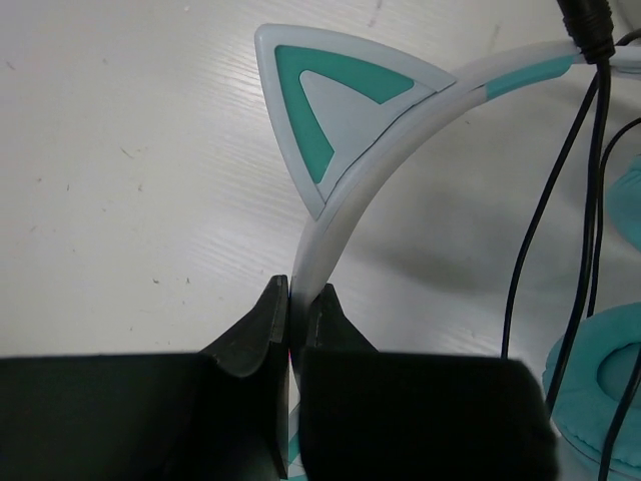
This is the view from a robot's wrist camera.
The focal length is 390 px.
Input: What is the true 3D distance from the point at (150,343) to the point at (340,144)? Tell me briefly.
Output: Somewhere around 0.262 metres.
Input: the depth at the point at (545,57)? Tell me briefly.
Output: Around 0.096 metres.
Input: Which is nearer to the camera, would you say: the point at (340,144) or the point at (592,76)? Tell me briefly.
Output: Looks like the point at (340,144).
Input: What is the depth value of the point at (150,343)? Tell me briefly.
Output: It's roughly 0.304 metres from the lens.
Input: I'd like the distance from the camera to the point at (200,232). Tell me briefly.
Output: Somewhere near 0.269 metres.
